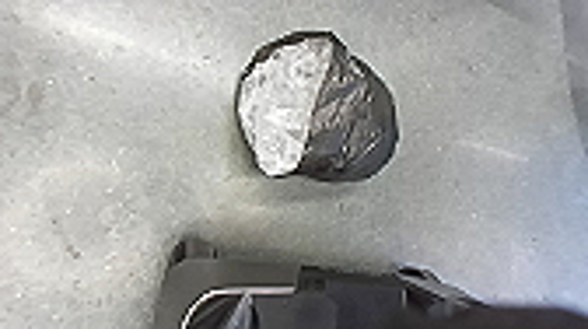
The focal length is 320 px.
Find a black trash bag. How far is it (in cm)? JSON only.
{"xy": [341, 152], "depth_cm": 62.4}
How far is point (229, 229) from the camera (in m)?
0.710
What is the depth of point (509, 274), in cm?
115.6
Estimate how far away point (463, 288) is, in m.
1.040
